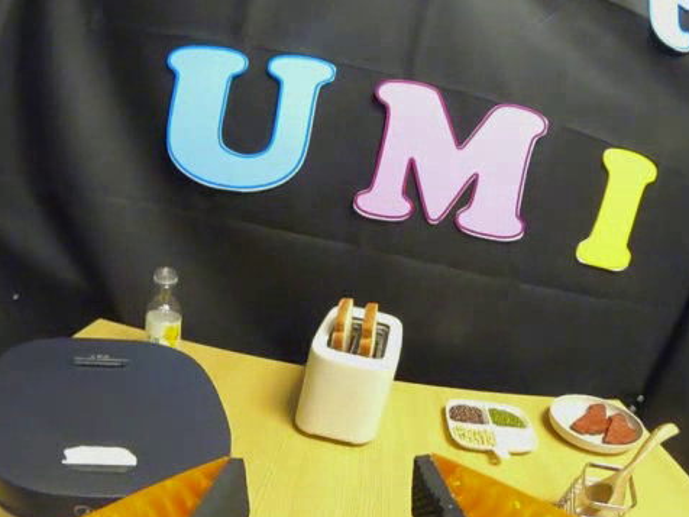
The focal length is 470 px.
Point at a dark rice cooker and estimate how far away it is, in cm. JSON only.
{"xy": [97, 427], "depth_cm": 30.8}
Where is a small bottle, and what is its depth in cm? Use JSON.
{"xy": [162, 307], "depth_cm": 78.3}
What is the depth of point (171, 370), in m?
0.430
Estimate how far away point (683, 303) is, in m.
0.942
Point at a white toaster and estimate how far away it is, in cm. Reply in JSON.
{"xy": [349, 380], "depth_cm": 61.2}
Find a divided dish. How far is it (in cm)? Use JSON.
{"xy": [488, 427], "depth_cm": 70.0}
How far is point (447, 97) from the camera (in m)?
0.857
